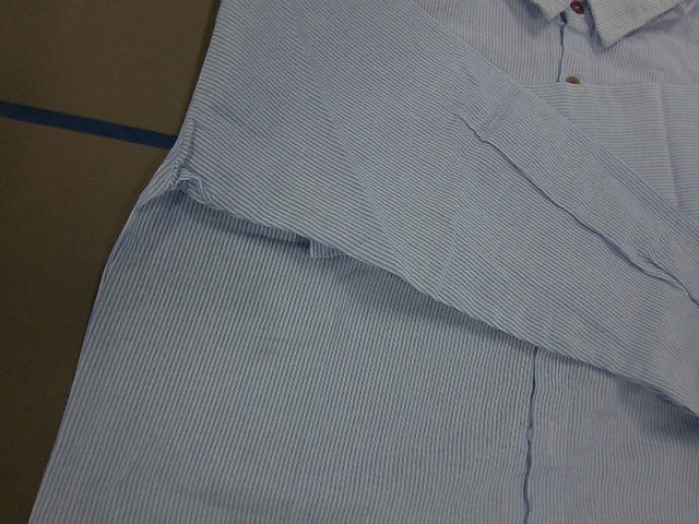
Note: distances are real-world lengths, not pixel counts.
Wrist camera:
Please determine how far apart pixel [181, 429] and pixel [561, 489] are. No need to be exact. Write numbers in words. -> Nine inches
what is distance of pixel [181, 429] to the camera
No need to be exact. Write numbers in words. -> Eleven inches
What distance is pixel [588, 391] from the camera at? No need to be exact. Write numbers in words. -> Thirteen inches
